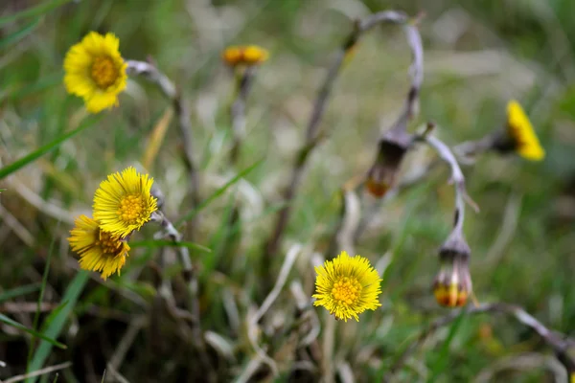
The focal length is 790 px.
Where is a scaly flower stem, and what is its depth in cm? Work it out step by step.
Pixel: (322, 106)
Edges: (264, 267), (399, 12)
Span in pixels = √((399 - 264)² + (267 - 12)²) = 289 px
Real span ≈ 10.5 cm
Depth = focal length × real span / span in pixels = 790 × 10.5 / 289 = 28.7 cm
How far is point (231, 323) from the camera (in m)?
0.292
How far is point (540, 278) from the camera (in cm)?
34.9
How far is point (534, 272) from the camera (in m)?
0.352
